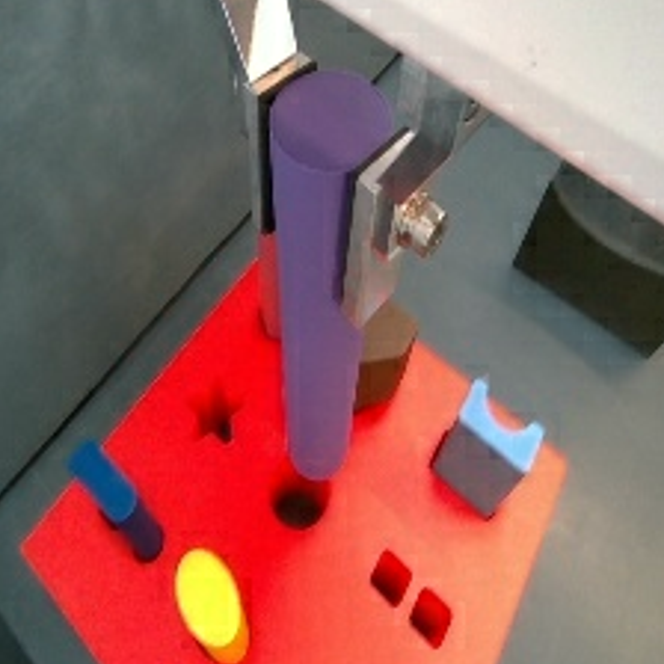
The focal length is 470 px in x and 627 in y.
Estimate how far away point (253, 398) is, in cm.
29.8
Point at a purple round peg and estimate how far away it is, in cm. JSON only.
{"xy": [324, 125], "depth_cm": 12.4}
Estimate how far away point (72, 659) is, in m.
0.278
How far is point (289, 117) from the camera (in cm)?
12.5
